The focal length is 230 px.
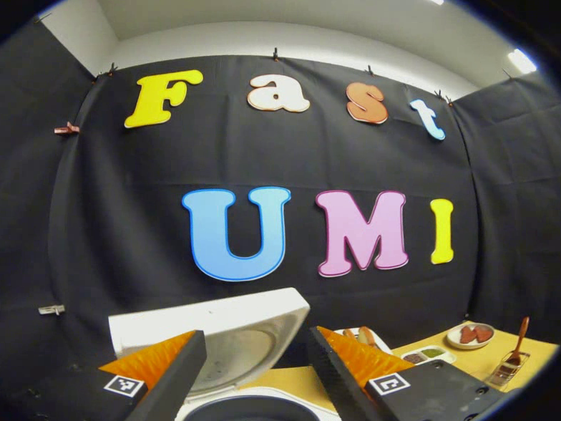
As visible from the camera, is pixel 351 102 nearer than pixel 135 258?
No

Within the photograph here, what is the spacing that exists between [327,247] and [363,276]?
173 mm

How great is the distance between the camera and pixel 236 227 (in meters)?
0.658

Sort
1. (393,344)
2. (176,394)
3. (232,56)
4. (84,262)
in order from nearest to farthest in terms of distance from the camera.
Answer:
(176,394) < (84,262) < (393,344) < (232,56)

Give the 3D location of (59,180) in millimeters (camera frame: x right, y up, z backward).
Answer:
(-762, 144, -516)

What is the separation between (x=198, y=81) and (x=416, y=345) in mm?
1389

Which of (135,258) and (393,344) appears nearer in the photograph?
(135,258)

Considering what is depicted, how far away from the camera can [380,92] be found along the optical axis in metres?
0.867

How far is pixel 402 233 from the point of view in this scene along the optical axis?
747mm

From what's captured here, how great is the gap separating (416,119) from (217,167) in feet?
3.124

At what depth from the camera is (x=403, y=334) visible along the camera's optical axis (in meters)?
0.672

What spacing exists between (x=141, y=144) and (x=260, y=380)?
938mm

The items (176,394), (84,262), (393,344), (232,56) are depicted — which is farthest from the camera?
(232,56)

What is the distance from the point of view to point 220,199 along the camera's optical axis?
0.663 metres

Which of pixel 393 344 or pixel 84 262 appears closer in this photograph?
pixel 84 262

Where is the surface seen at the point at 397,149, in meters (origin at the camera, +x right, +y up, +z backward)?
(0.479, 0.285, -0.815)

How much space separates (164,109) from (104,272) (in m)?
0.668

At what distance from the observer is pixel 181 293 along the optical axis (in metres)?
0.582

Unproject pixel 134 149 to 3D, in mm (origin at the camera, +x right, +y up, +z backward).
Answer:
(-477, 242, -627)

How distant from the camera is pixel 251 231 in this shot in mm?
667

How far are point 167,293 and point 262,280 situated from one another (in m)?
0.291

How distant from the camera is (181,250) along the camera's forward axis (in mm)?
612

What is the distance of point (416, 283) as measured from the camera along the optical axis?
2.363ft
